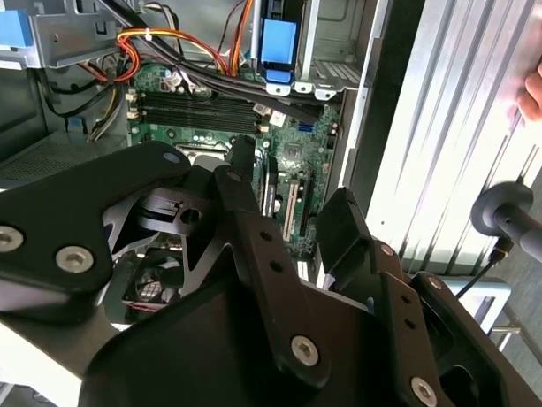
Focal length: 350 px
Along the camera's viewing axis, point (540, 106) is 378 mm out.
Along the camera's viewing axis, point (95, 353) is 62 mm out.
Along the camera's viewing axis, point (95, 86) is 401 mm out.
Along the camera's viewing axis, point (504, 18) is 370 mm out.
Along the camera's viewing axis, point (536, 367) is 1864 mm out.
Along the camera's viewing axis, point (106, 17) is 331 mm out.
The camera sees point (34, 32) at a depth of 235 mm.
